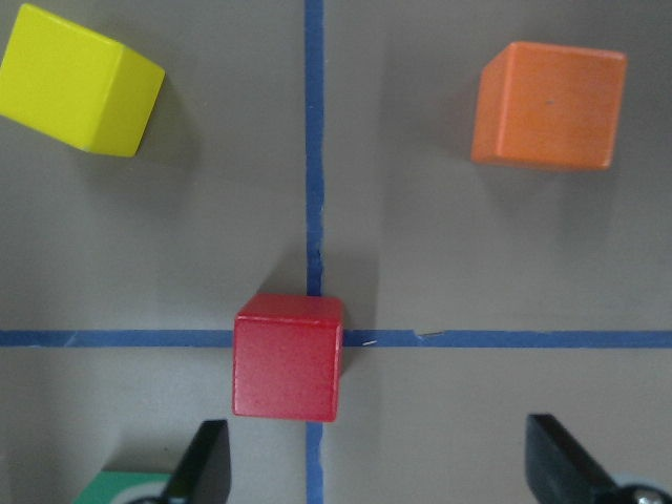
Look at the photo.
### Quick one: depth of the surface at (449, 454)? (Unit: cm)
27.6cm

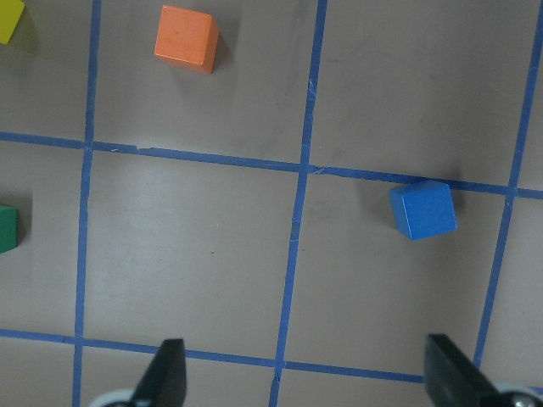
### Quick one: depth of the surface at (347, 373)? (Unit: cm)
47.5cm

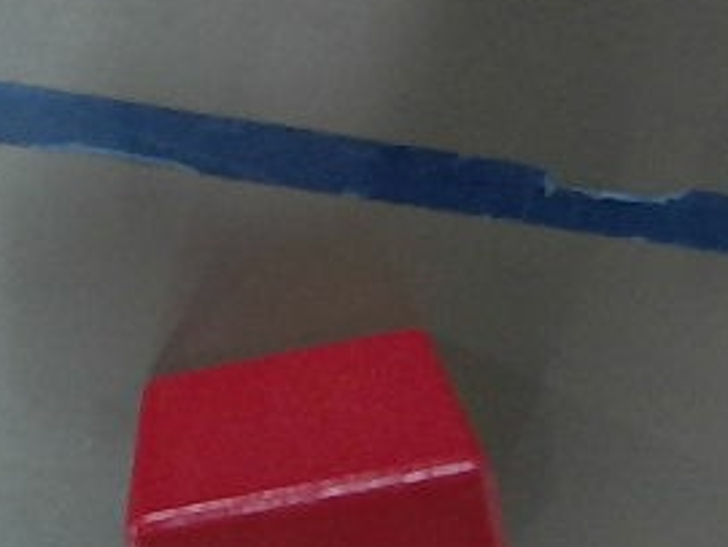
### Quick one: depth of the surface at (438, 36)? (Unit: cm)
18.0cm

